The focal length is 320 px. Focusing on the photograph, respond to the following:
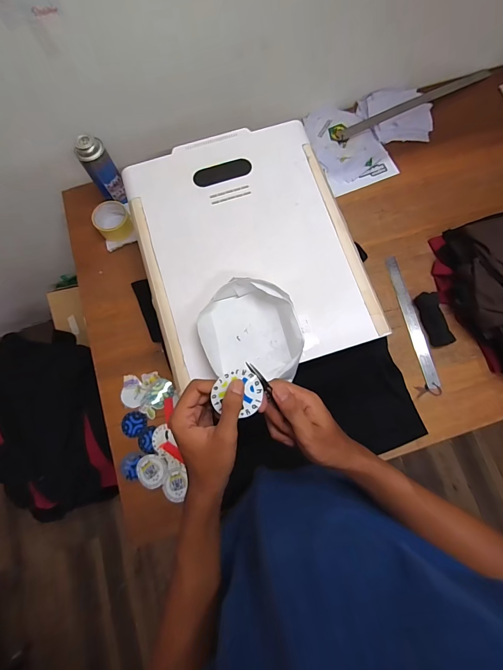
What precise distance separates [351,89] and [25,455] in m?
1.387

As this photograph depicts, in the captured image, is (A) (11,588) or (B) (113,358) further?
(A) (11,588)

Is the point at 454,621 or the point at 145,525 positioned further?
the point at 145,525

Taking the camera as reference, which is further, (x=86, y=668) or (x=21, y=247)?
(x=21, y=247)

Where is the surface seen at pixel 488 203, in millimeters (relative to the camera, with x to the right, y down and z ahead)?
(637, -352, 870)

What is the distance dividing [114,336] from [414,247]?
75.8 cm

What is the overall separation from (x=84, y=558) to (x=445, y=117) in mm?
2014

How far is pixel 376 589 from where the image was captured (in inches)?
11.18

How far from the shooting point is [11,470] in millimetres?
829

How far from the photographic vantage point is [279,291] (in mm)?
558

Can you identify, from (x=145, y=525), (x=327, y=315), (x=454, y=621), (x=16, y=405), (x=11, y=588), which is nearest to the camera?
(x=454, y=621)

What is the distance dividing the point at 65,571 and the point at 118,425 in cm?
113.0

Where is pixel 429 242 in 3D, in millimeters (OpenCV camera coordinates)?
(441, -229, 801)

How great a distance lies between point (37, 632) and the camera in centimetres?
128.5

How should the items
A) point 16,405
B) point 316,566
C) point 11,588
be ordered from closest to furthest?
point 316,566, point 16,405, point 11,588

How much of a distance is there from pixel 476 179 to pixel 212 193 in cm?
72.7

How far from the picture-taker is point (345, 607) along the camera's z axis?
0.891ft

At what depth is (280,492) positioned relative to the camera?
442 millimetres

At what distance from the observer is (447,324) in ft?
2.405

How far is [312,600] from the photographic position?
286 millimetres

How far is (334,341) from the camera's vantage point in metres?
0.579

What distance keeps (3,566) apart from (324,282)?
167.8 centimetres

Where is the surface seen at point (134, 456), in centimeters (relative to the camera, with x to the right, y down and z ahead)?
(-25.1, 26.1, 69.6)
